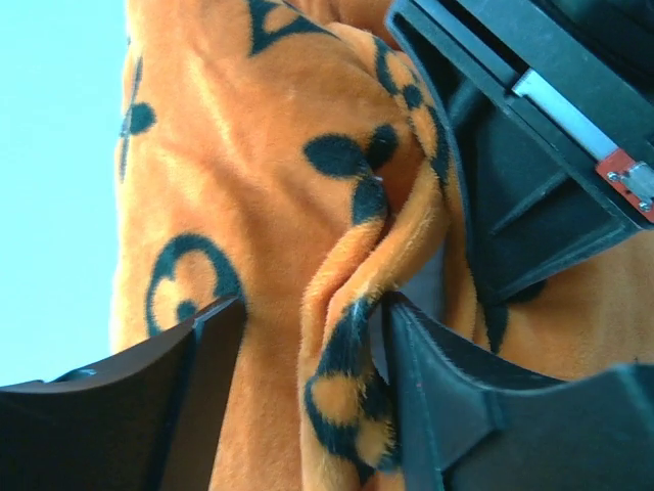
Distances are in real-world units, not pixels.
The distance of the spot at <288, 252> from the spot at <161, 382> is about 82 millimeters.
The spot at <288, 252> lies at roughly 154 millimeters from the camera.
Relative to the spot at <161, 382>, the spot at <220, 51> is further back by 92 millimeters.
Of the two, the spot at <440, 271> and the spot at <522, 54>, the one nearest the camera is the spot at <522, 54>.
